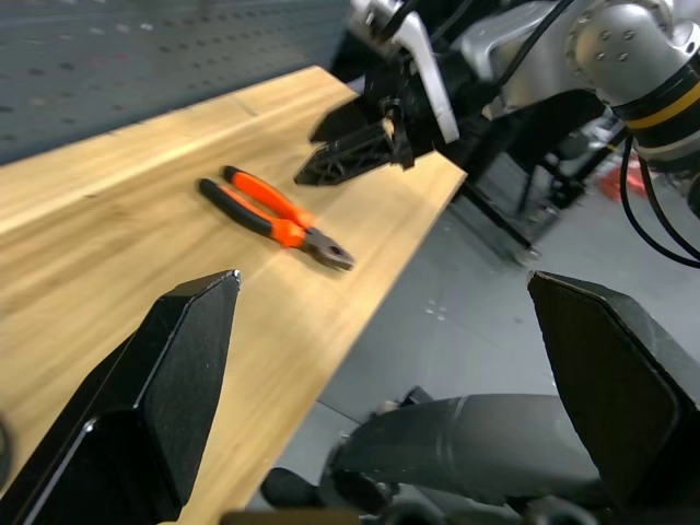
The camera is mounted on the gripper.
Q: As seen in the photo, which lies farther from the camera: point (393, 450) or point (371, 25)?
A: point (393, 450)
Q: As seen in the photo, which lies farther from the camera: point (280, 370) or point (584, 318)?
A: point (280, 370)
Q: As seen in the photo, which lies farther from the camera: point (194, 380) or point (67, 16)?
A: point (67, 16)
